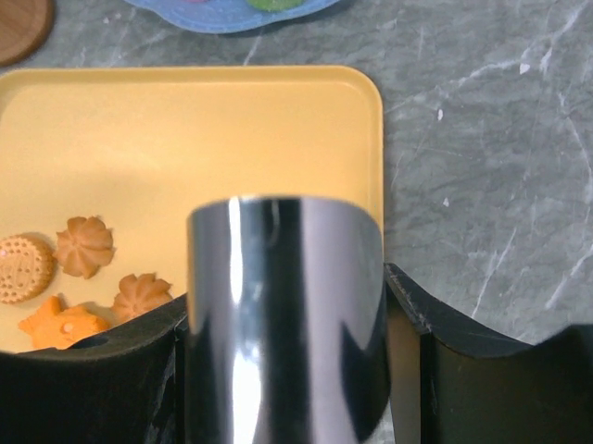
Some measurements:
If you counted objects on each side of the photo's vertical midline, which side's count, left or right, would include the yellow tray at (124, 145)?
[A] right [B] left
B
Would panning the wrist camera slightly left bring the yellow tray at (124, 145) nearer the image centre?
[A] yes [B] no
A
